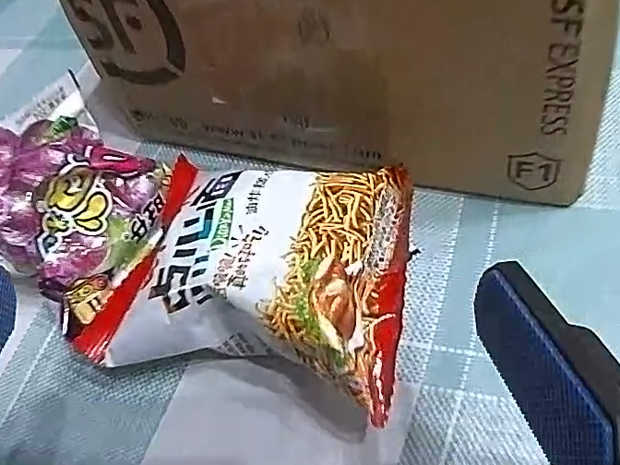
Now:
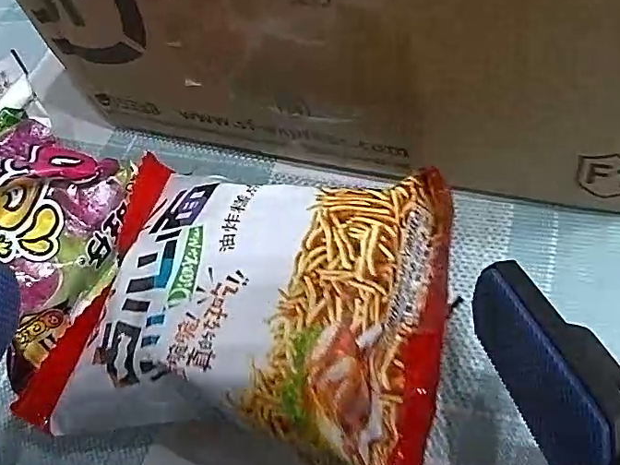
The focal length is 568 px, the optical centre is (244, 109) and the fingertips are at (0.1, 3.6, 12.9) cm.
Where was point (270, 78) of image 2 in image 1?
[279, 98]
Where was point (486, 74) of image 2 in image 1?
[436, 94]
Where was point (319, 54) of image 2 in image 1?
[318, 81]
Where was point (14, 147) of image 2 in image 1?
[70, 146]
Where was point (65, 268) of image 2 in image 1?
[112, 242]
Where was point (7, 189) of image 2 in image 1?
[68, 178]
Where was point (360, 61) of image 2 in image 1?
[347, 87]
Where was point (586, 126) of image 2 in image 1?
[511, 133]
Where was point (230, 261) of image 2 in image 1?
[254, 220]
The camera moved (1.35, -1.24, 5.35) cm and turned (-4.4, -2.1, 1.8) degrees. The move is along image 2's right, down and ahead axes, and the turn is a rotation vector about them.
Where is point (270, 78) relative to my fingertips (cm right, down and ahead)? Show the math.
In image 1: (279, 98)
Lens distortion: small
Without the rotation = (279, 98) rotated by (4.4, 2.1, -1.8) degrees = (299, 53)
Disparity in x = 299 - 270 = 29 px
Pixels from centre = 299 - 244 = 55 px
Depth = (focal length * move right - pixels from centre * move ahead) / disparity = (568 * 1.35 - 55 * 5.35) / 29 = (766.8 - 294.25) / 29 = 472.55 / 29 = 16.3 cm
Right of the camera = (x - centre x) * depth / focal length = (270 - 244) * 16.3 / 568 = 0.7 cm
Down from the camera = (y - centre y) * depth / focal length = (78 - 109) * 16.3 / 568 = -0.9 cm
Offset = (right, down, depth) - fingertips = (0.7, -0.9, 16.3) - (0.1, 3.6, 12.9) = (0.6, -4.5, 3.4) cm
If I closed now, would that point be between the fingertips? no
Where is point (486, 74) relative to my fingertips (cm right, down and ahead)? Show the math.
In image 1: (436, 94)
Lens distortion: large, but it mostly cancels out here
Without the rotation = (436, 94) rotated by (4.4, 2.1, -1.8) degrees = (459, 43)
Disparity in y = 43 - 74 = -31 px
Pixels from centre = 43 - 109 = -66 px
Depth = (focal length * move down - pixels from centre * move ahead) / disparity = (568 * (-1.24) - (-66) * 5.35) / (-31) = (-704.32 - (-353.1)) / (-31) = -351.22 / (-31) = 11.3 cm
Right of the camera: about 5.2 cm
Down from the camera: about -0.8 cm
Offset = (right, down, depth) - fingertips = (5.2, -0.8, 11.3) - (0.1, 3.6, 12.9) = (5.1, -4.4, -1.6) cm
If I closed now, would that point be between the fingertips? no
